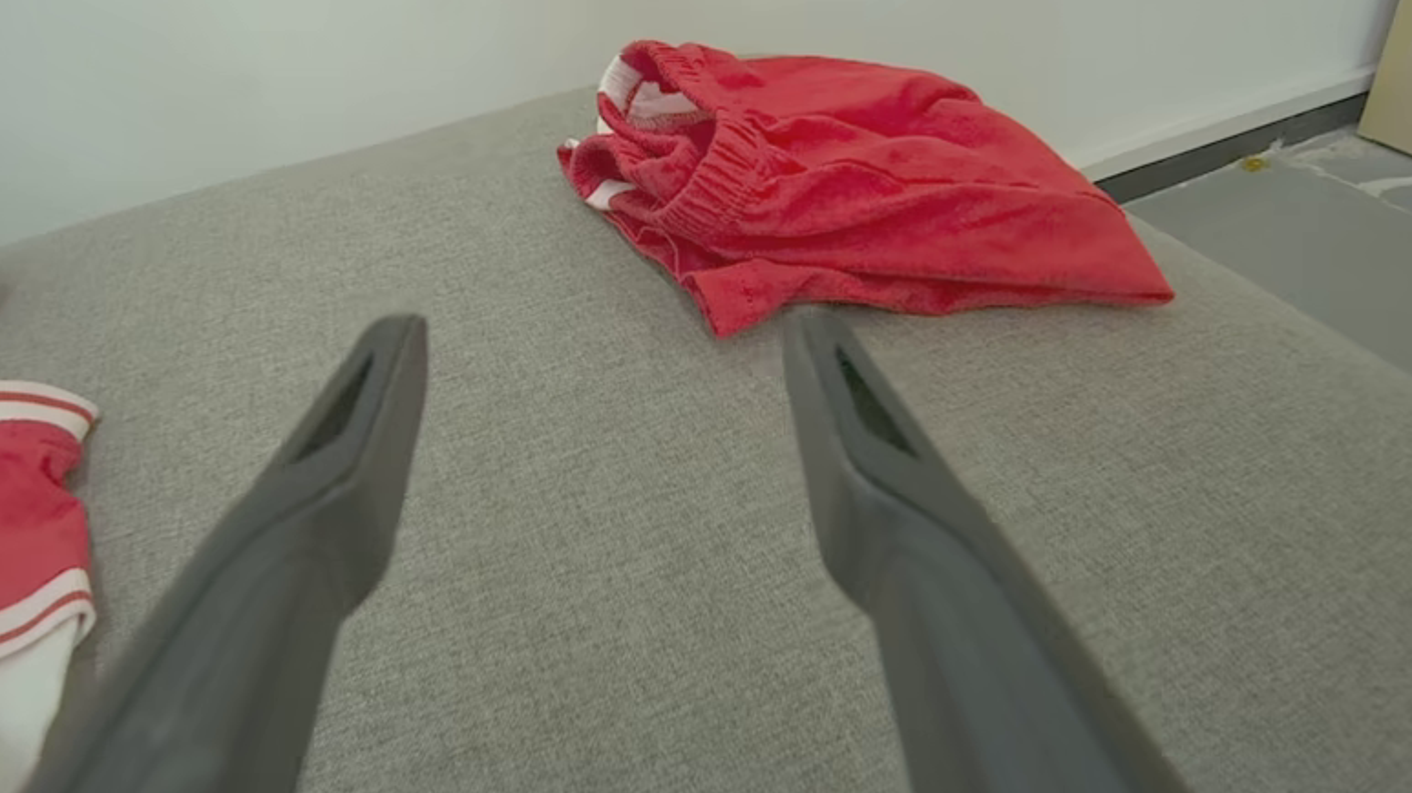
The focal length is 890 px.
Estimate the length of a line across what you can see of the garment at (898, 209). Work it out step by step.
True size ≈ 19.7 cm
Edges: (564, 174), (1135, 234)
Size in the image = sqrt((1135 - 564)^2 + (234 - 174)^2) = 574 px
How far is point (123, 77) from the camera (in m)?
0.553
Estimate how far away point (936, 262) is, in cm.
26.3
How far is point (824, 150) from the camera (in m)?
0.319
